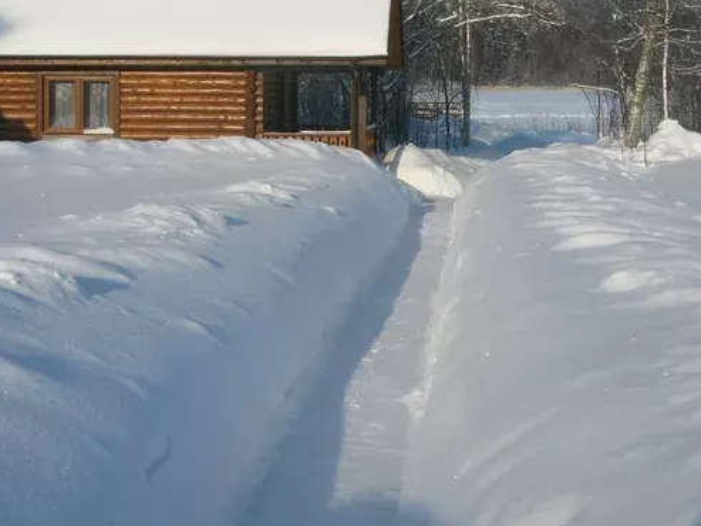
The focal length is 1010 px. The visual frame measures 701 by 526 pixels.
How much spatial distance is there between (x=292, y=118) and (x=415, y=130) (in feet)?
21.2

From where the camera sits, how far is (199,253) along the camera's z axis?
291 inches

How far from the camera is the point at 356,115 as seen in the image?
19170 mm

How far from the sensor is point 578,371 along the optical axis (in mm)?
5010

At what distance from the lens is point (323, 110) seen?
101 ft

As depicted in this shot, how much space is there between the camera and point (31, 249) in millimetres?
6524

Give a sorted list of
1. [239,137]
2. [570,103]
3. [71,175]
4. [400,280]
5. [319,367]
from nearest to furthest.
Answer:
[319,367] → [400,280] → [71,175] → [239,137] → [570,103]

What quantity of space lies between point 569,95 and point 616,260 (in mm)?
55367

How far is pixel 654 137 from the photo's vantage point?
19804 mm

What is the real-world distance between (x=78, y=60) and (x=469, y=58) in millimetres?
12770

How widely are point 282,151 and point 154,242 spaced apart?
974cm

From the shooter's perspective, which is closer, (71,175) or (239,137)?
(71,175)

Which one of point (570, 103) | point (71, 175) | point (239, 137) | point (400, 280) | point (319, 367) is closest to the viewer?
point (319, 367)

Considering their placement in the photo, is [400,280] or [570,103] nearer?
[400,280]

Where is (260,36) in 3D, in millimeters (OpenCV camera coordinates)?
(-1661, -4229, 18980)

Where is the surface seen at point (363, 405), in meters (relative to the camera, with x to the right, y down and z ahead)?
(0.09, 0.82, 6.02)

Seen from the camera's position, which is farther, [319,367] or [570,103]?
[570,103]

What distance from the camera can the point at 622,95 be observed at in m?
21.7

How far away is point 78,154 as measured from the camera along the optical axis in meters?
16.5

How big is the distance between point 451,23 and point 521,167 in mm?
12335

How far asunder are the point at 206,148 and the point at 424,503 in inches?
522

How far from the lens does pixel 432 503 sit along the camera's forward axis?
14.7 feet

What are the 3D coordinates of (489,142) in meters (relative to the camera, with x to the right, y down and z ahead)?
(4.29, -3.70, 30.97)
